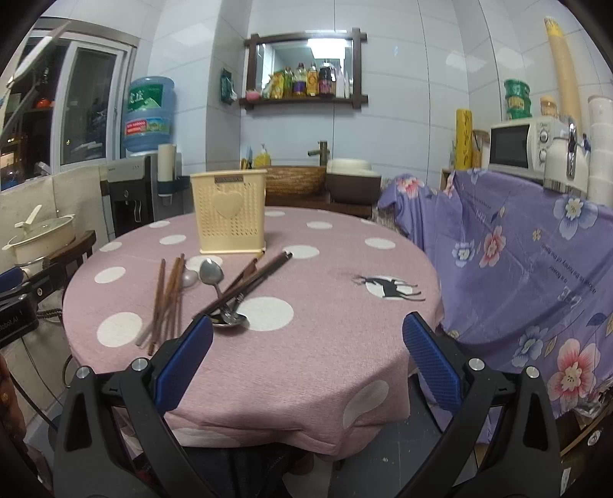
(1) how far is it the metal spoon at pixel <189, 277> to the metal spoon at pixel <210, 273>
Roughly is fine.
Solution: 4cm
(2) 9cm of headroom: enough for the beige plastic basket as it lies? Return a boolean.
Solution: false
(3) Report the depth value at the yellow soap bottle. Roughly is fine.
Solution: 133cm
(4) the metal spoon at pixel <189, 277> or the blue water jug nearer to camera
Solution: the metal spoon
